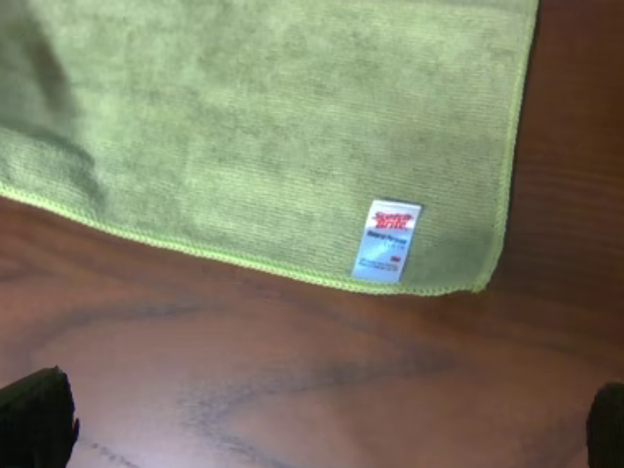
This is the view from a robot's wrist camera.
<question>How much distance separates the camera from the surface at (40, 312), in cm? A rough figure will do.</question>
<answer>25 centimetres</answer>
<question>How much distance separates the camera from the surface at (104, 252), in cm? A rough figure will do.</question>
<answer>26 centimetres</answer>
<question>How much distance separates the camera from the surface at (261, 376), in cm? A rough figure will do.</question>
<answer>23 centimetres</answer>
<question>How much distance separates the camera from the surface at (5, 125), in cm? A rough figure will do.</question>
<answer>26 centimetres</answer>
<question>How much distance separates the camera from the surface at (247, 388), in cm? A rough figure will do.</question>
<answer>23 centimetres</answer>
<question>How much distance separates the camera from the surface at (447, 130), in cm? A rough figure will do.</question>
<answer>24 centimetres</answer>
